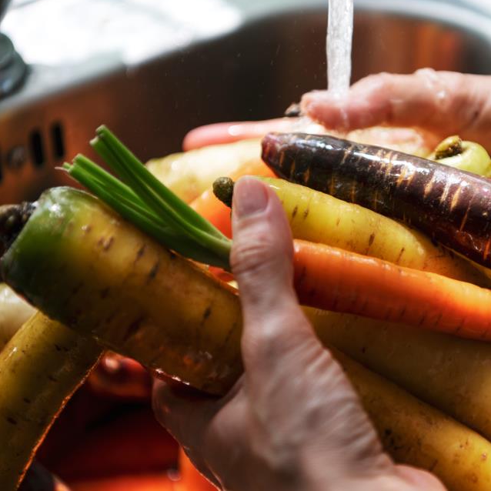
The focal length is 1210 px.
I'm curious how long the green stem at (148, 202) is. Round it. Roughly 6 centimetres.
The wet carrot at (434, 202) and the yellow carrot at (365, 232): distance? Round it. Roughly 3 centimetres.
